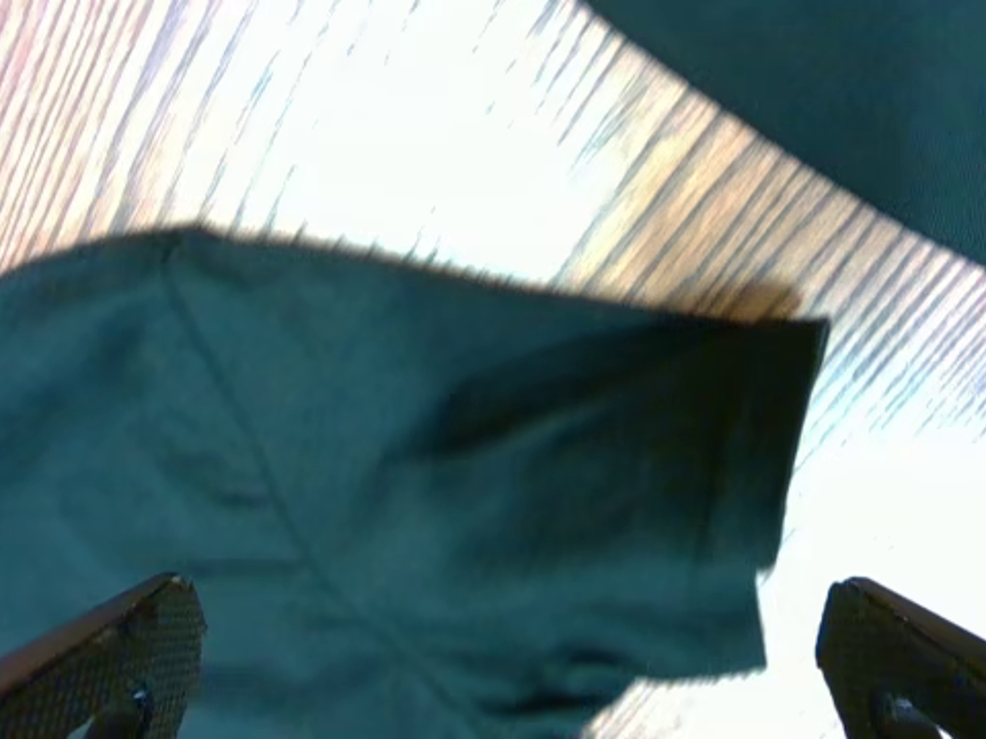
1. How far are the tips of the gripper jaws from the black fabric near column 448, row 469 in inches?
4.4 in.
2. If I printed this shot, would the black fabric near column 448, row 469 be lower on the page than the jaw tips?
No.
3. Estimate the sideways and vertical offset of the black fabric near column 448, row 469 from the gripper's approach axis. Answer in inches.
Left: 0.8 in and down: 1.7 in.
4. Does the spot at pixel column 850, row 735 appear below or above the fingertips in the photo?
Below.
